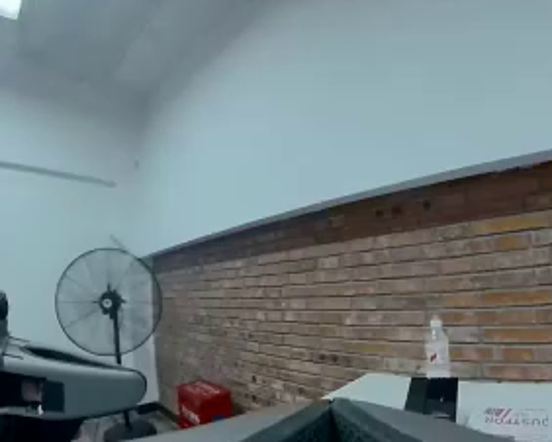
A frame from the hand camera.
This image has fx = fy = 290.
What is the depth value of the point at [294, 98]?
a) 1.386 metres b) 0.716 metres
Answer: a
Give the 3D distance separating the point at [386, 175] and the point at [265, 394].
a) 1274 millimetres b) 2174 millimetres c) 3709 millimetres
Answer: a
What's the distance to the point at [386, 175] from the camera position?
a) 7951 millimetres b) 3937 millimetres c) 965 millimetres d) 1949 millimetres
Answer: c
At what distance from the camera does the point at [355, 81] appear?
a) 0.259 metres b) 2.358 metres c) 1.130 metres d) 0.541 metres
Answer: c
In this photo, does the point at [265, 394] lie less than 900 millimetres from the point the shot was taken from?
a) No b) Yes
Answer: a
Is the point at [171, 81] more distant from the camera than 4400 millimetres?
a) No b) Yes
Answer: a
